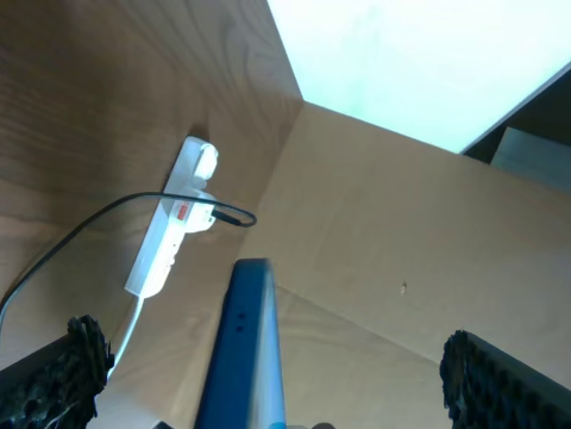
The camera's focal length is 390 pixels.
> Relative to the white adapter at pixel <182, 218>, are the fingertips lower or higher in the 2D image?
Lower.
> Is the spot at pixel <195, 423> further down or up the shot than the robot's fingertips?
Down.
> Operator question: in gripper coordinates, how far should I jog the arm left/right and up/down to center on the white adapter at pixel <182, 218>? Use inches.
Left by 4.3 in and down by 5.0 in.
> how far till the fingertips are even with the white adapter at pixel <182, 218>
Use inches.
12.9 in.
